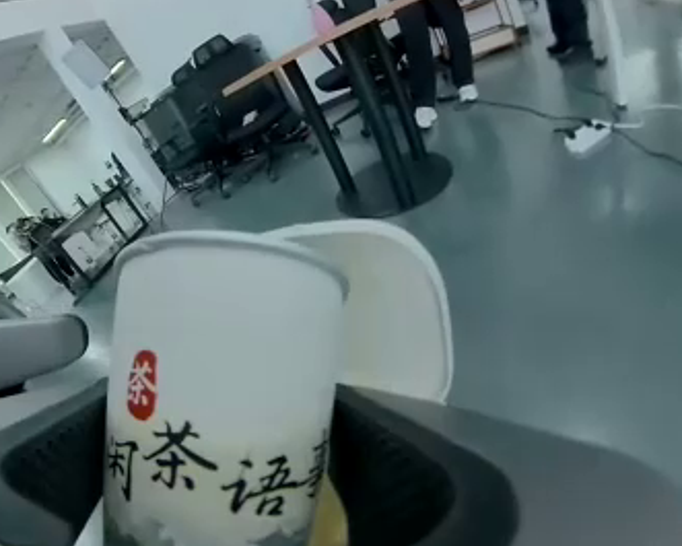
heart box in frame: no
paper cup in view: yes
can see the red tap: no
